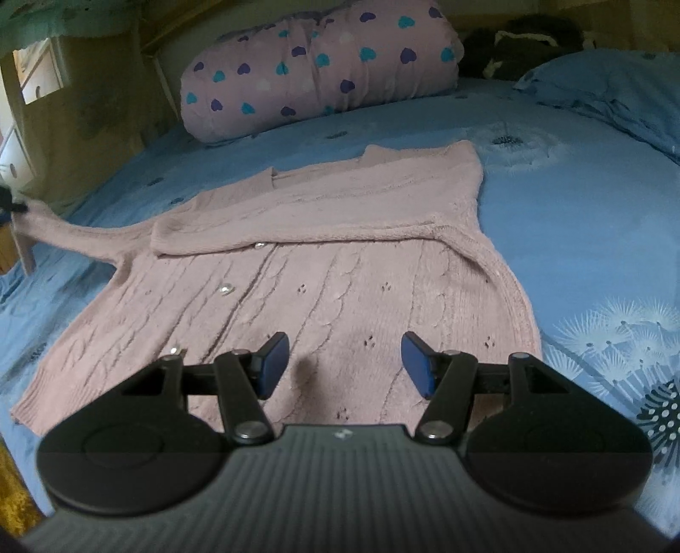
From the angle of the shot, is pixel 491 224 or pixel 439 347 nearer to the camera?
pixel 439 347

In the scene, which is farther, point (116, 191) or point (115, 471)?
point (116, 191)

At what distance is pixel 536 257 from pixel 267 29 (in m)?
0.972

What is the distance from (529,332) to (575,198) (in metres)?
0.185

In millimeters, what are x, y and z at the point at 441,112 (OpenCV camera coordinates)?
(207, -320, 599)

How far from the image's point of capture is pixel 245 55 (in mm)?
739

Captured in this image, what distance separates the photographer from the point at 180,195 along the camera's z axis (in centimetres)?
58.1

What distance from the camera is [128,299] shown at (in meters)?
0.290

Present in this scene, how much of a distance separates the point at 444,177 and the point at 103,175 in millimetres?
1405

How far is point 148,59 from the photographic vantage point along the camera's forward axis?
1158mm

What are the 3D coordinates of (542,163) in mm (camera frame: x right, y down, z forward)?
(225, -112, 295)

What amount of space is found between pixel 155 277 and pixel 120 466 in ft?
1.073

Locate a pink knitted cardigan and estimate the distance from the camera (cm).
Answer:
(322, 272), 23.8 cm

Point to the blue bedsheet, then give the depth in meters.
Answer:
[595,221], 0.199 meters

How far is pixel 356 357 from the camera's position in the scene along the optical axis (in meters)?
0.164

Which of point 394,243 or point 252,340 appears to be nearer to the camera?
point 252,340

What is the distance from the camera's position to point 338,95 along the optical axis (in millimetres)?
752

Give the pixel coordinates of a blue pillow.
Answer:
(616,93)

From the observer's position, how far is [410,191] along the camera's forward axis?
0.964ft

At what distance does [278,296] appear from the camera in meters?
0.228
